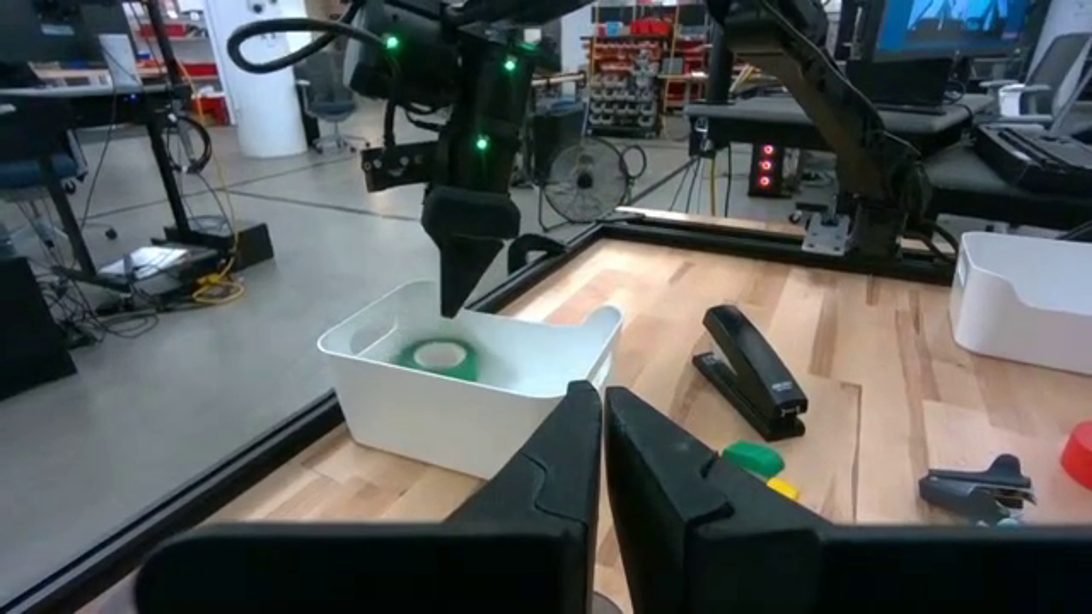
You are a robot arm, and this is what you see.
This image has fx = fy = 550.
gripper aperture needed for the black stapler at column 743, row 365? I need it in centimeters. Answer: 5.1cm
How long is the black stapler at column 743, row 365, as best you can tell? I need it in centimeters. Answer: 12.1cm
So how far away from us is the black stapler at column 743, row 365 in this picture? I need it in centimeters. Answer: 43.1cm
